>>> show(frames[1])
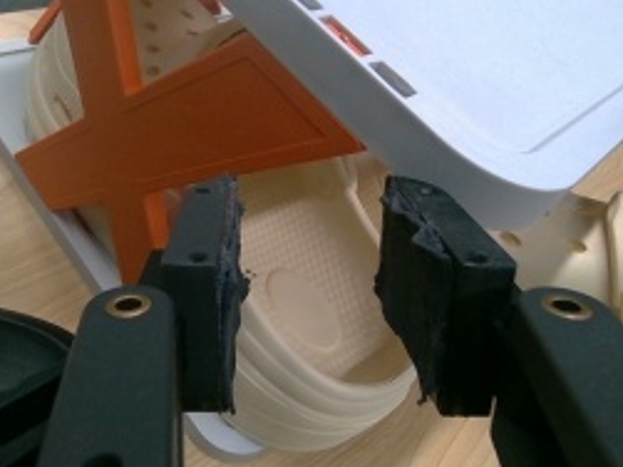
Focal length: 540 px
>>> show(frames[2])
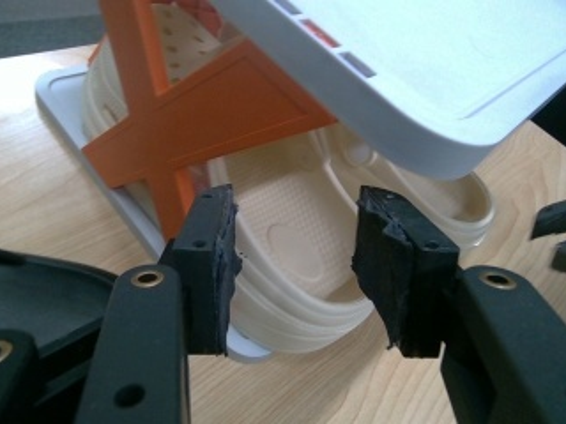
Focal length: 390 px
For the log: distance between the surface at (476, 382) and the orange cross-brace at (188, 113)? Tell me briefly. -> Best guess: 120 mm.
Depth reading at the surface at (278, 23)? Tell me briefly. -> About 98 mm.
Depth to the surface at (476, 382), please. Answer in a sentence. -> I'd estimate 67 mm.
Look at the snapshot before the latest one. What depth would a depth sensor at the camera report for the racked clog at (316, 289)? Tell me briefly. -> Around 233 mm.
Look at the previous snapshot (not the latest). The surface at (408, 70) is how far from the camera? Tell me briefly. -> About 106 mm from the camera.
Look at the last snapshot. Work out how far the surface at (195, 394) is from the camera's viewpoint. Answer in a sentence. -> It's about 193 mm away.
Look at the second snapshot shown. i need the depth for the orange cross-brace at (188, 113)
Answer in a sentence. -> It's 141 mm away.
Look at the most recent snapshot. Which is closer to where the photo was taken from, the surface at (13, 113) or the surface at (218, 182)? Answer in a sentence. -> The surface at (218, 182) is closer to the camera.
